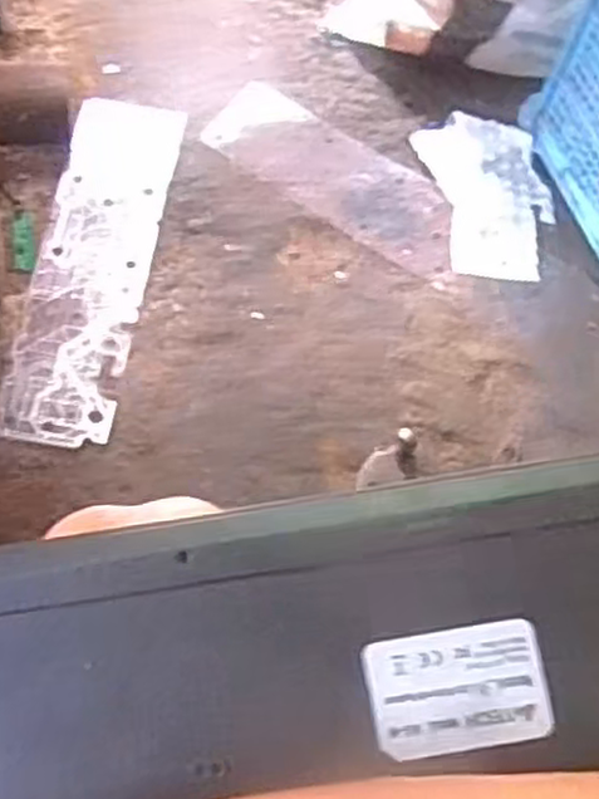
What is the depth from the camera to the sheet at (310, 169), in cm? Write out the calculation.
Opposite edges: (202, 129), (452, 277)
Real span parallel to the image plane: about 32.4 cm
Span in pixels = sqrt((452 - 202)^2 + (277 - 129)^2) = 291 px
Focal length: about 900 px
Distance = focal length * real span / span in pixels = 900 * 32.4 / 291 = 100.2 cm
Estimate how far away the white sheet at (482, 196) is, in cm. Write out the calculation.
Opposite edges: (461, 112), (518, 282)
Real span parallel to the image plane: about 19.4 cm
Span in pixels = sqrt((518 - 461)^2 + (282 - 112)^2) = 179 px
Distance = focal length * real span / span in pixels = 900 * 19.4 / 179 = 97.5 cm
